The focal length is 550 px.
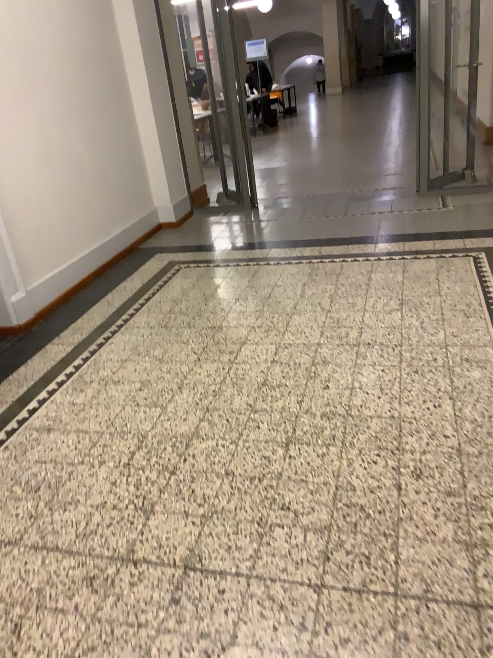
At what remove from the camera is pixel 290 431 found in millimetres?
2154

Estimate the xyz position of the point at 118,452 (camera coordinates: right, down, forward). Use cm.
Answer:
(-51, 52, 217)

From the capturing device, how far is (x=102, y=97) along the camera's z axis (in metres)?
4.46

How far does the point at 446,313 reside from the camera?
2900 millimetres

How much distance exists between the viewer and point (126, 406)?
2.48 meters

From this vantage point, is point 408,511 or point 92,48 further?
point 92,48

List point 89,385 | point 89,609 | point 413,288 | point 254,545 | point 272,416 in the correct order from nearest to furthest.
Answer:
point 89,609, point 254,545, point 272,416, point 89,385, point 413,288

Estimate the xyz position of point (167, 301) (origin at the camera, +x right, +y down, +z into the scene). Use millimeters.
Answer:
(-513, -138, 3574)

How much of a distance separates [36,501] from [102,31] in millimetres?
4002

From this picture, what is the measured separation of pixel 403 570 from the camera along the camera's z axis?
151 centimetres

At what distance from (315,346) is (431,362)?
562mm

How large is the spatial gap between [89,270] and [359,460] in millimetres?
2930

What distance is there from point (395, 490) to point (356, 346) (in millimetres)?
1004

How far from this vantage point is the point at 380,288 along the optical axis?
3.34 meters

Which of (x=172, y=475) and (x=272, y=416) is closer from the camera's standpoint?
(x=172, y=475)

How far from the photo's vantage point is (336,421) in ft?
7.13

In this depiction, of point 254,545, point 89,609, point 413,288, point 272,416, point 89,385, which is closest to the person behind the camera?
point 89,609

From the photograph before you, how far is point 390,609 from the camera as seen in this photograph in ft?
4.62

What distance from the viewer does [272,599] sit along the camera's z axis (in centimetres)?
149

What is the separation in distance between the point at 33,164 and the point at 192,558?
288 cm

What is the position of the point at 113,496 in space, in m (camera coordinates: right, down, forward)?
(-0.47, 0.62, 1.94)

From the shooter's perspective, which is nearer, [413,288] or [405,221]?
[413,288]

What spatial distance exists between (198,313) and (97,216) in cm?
158
